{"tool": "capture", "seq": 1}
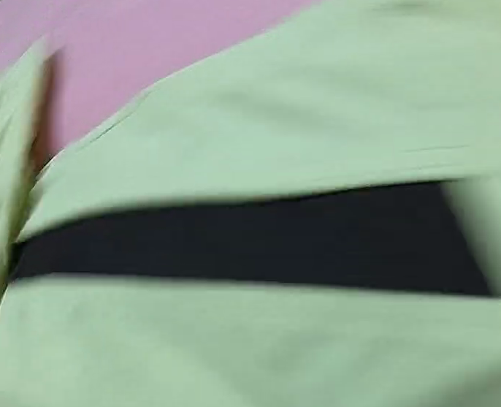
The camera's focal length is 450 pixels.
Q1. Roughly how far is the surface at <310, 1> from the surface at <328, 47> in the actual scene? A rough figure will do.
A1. Close to 5 cm.

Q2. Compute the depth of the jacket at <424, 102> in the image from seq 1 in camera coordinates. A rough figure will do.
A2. 13 cm.

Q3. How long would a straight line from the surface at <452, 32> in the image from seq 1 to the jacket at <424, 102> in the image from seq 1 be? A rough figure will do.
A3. Estimated: 4 cm.

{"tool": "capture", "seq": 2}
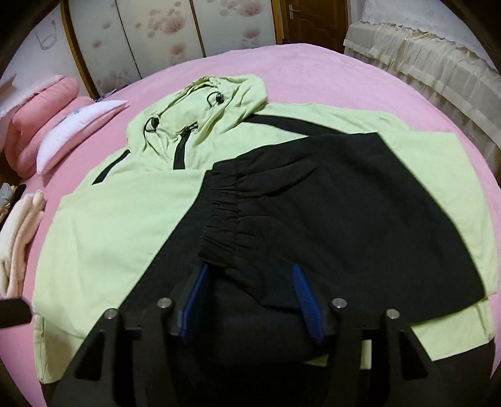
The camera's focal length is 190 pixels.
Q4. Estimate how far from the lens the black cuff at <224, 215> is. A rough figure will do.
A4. The camera is 15 cm from the black cuff at <224, 215>.

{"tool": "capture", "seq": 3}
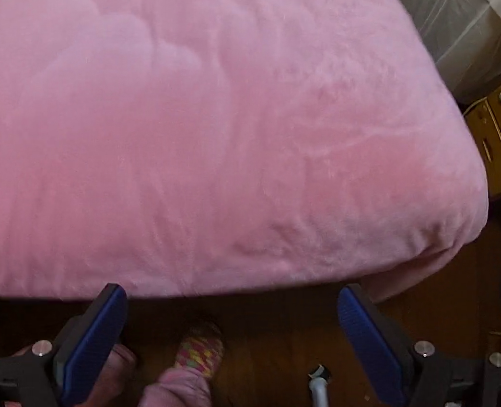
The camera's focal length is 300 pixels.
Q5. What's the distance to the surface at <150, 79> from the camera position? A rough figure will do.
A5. It's roughly 33 cm from the lens.

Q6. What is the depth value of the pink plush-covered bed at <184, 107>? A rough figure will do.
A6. The depth is 32 cm.

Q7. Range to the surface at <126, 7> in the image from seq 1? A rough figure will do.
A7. 32 cm or so.

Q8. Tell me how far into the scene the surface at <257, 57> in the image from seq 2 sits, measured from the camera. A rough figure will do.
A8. 61 cm or so.

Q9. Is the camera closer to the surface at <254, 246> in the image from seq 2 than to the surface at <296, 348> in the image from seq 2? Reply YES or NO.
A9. NO.

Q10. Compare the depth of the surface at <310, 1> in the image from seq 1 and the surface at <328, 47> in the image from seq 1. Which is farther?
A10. It would be the surface at <310, 1> in the image from seq 1.

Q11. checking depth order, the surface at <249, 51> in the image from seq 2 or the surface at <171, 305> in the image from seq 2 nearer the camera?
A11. Closer: the surface at <171, 305> in the image from seq 2

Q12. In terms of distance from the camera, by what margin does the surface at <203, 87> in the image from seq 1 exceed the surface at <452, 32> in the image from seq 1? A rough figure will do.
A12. I'd say 5 cm.

